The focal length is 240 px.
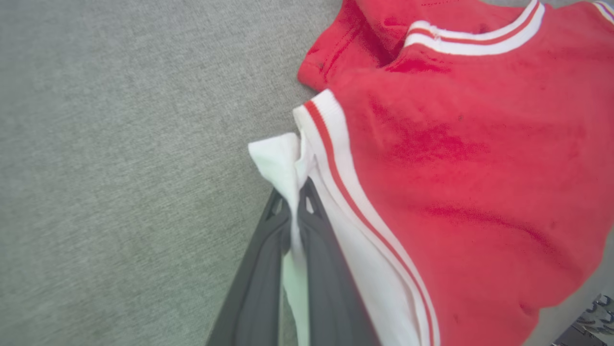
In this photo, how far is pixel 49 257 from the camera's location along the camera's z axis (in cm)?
10.8

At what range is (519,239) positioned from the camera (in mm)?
131

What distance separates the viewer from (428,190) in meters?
0.126

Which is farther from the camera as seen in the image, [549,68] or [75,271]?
[549,68]

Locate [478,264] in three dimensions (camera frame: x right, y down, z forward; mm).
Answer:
(94, 54, 124)

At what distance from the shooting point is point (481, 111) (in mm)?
131

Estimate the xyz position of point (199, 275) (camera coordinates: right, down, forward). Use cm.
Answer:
(-5.3, 5.4, 11.6)

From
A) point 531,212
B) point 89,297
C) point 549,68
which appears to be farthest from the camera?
point 549,68

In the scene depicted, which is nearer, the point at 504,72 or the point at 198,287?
the point at 198,287

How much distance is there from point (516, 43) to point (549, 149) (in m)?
0.076

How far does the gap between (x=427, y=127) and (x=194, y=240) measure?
133 millimetres

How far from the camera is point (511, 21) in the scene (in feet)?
0.529

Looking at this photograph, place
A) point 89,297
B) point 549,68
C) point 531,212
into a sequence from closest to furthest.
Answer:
point 89,297
point 531,212
point 549,68

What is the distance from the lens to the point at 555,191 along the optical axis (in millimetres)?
137

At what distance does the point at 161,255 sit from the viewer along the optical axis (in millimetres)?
115

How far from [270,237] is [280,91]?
0.093m

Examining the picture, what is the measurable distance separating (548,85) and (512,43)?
0.124 ft

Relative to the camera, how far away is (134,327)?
0.355 ft

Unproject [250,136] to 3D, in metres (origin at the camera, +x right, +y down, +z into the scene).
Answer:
(-0.031, -0.016, 0.131)

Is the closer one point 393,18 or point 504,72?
point 393,18

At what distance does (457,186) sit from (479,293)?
2.25 inches

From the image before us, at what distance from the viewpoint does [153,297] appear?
4.38 inches
